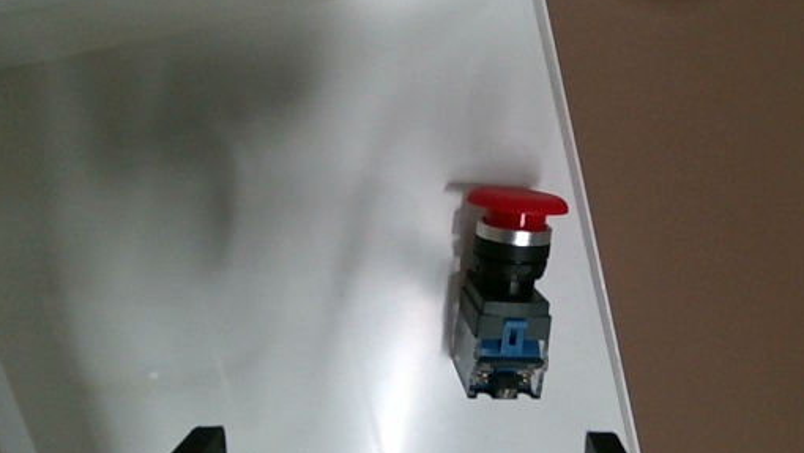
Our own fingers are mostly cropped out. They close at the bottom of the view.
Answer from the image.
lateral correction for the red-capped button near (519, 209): right
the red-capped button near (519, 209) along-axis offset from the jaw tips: 2.6 in
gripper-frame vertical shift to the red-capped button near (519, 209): up 2.3 in
